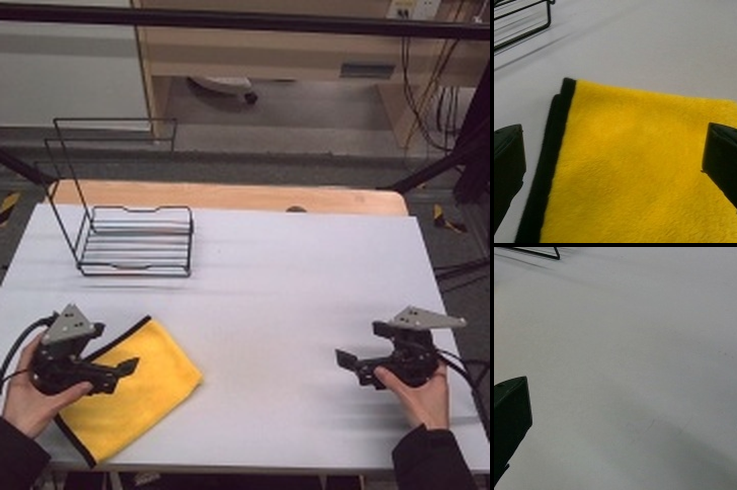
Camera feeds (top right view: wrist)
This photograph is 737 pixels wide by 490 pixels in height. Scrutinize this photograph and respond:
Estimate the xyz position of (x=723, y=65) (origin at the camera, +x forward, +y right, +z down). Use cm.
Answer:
(24.8, 11.4, -6.0)

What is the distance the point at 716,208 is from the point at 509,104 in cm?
17.5

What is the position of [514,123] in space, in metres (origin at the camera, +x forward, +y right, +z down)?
(0.173, -0.083, 0.001)

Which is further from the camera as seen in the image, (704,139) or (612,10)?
(612,10)

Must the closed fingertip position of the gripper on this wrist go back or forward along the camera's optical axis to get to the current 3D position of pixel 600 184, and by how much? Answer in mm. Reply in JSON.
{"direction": "forward", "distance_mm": 30}

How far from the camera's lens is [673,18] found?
0.950ft

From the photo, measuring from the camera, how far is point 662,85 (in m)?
0.219

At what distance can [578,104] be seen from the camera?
16.8cm

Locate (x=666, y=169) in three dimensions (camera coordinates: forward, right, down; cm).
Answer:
(15.7, 3.5, 3.3)

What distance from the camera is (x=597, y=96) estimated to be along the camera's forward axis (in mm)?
170

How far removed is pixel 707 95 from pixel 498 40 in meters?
0.222

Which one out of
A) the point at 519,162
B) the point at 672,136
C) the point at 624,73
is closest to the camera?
the point at 519,162

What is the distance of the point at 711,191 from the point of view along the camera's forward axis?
15.3 cm

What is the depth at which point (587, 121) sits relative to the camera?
0.539 ft

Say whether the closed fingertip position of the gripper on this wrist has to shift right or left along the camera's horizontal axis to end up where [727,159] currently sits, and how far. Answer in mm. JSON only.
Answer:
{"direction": "right", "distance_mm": 44}

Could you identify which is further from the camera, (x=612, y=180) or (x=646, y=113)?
(x=646, y=113)

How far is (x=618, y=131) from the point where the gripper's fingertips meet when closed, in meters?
0.051

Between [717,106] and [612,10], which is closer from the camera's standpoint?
[717,106]

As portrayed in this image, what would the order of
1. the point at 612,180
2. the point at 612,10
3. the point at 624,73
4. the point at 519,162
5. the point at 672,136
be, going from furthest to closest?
the point at 612,10 > the point at 624,73 > the point at 672,136 > the point at 612,180 > the point at 519,162

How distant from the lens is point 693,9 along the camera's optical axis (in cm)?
30.8

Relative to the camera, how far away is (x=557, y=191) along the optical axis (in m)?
0.139

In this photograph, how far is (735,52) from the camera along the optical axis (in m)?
0.264

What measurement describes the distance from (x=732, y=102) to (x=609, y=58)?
121 mm

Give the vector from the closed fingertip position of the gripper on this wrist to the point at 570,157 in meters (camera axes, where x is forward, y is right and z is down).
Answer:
(0.037, -0.028, 0.017)

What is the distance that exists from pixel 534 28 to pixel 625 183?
0.203 meters

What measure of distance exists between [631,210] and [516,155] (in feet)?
0.277

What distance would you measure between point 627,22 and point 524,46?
12.6 cm
